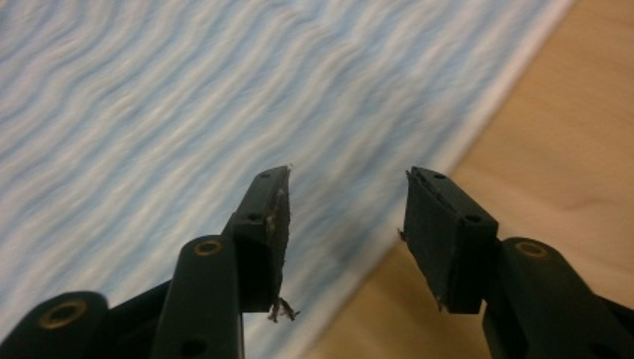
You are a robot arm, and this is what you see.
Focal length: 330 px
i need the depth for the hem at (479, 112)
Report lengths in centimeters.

The depth is 15.1 centimeters.

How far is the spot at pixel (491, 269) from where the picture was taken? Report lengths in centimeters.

7.3 centimeters or so.

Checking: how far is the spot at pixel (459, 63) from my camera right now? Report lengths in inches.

6.3 inches or so.

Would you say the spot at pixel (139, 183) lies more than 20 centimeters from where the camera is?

No

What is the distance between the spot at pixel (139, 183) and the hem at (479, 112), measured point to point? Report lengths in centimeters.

Around 16.6 centimeters, point to point.

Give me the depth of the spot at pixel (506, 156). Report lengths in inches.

Close to 5.7 inches.

